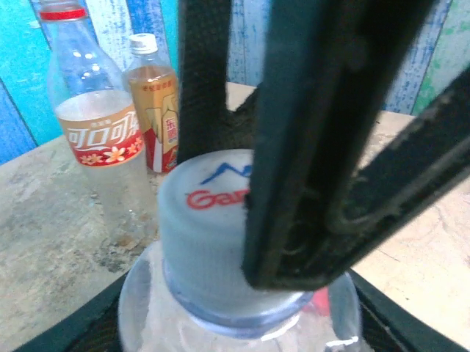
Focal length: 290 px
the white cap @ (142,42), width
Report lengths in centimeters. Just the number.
2.9
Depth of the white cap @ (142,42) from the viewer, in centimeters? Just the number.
33.4
